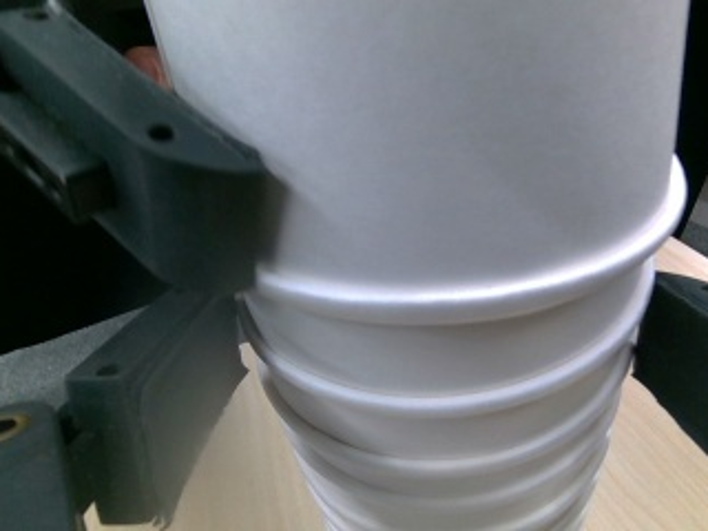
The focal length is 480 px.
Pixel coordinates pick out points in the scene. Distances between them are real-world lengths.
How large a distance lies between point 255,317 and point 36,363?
175.8cm

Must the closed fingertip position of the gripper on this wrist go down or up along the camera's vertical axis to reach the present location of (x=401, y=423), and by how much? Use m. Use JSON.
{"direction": "down", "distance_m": 0.017}

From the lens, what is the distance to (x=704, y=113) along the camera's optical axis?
0.994m

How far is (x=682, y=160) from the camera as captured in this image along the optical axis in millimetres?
1073

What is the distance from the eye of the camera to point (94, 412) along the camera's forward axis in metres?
0.065

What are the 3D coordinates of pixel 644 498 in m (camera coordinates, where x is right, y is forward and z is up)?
(0.189, 0.297, -0.152)

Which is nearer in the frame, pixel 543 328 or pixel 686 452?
pixel 543 328

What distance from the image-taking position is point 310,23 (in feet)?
0.146

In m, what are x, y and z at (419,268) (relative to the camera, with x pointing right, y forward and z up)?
(0.008, 0.056, 0.000)

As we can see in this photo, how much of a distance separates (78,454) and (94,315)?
1468 mm

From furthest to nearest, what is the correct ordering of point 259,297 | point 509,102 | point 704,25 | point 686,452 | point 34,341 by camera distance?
point 34,341, point 704,25, point 686,452, point 259,297, point 509,102

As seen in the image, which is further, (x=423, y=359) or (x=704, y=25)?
(x=704, y=25)

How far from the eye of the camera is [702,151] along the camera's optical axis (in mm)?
1055

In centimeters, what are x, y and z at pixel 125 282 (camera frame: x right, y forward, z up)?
(-59.6, 130.8, -4.4)

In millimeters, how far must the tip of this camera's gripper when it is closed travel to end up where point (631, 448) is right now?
304

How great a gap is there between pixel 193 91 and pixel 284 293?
2.6 centimetres

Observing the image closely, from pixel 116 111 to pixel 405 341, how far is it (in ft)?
0.149

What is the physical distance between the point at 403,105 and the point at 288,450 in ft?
1.231

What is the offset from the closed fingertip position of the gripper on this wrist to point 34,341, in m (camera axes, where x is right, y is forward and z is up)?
(-0.890, 1.273, -0.203)

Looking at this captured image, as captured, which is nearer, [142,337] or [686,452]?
[142,337]

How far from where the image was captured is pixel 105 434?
2.59 inches

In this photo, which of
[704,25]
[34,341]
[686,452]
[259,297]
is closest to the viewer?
[259,297]

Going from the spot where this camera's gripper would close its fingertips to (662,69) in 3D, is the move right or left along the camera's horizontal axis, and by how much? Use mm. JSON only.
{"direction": "right", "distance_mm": 17}

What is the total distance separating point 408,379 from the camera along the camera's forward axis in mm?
65

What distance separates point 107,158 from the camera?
6.4 centimetres

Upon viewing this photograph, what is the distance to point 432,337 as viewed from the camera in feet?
0.199

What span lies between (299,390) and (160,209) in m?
0.035
